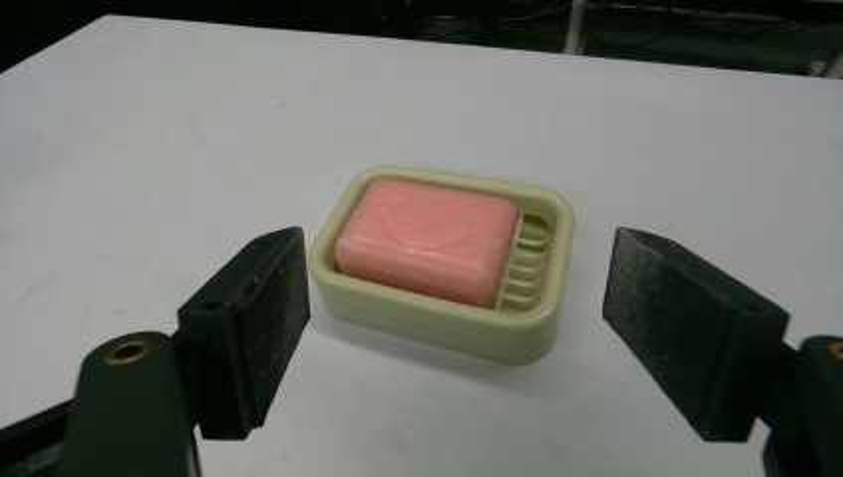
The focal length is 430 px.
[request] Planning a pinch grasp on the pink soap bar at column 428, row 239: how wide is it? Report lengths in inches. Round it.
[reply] I'd say 3 in.
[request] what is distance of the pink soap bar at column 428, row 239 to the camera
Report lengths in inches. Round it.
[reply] Its depth is about 8 in.
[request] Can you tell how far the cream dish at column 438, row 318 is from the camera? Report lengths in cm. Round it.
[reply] Looks like 19 cm.
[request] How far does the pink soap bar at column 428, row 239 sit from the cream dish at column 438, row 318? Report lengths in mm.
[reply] 36 mm
